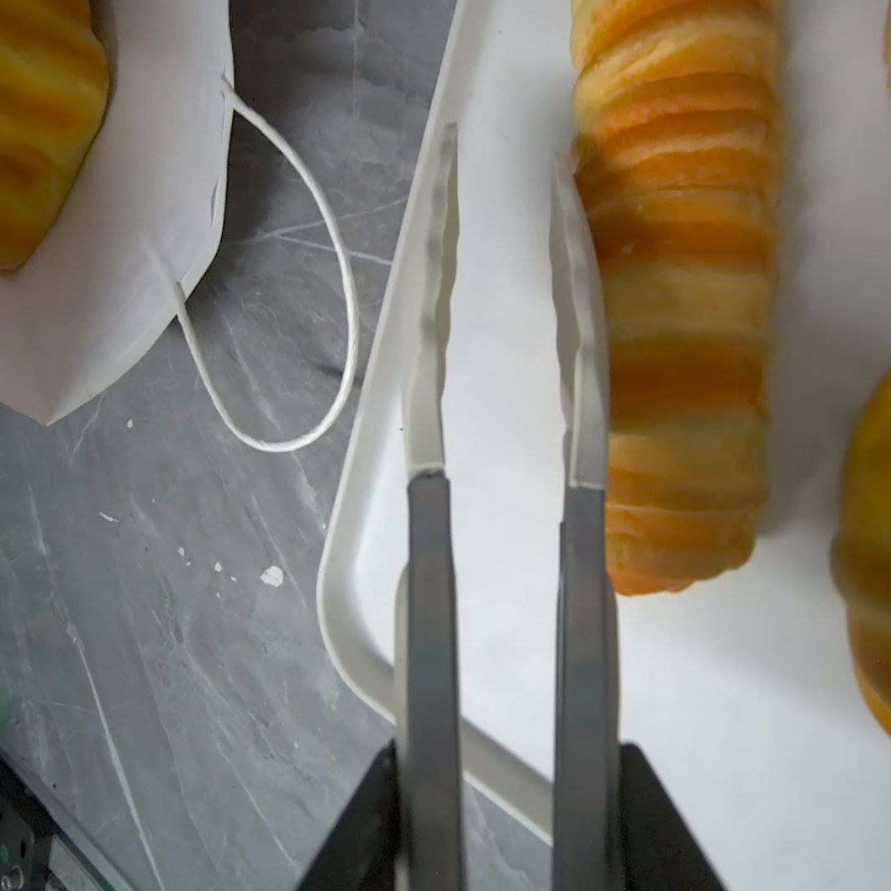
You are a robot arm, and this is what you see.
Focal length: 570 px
If you ran np.fliplr on the photo, which side would the long roll seen at column 680, row 313 appear on, left or right? Left.
Which way, left or right, should the long roll seen at column 680, row 313 be pushed, as seen from the camera, to bring it to the middle of the picture? Left.
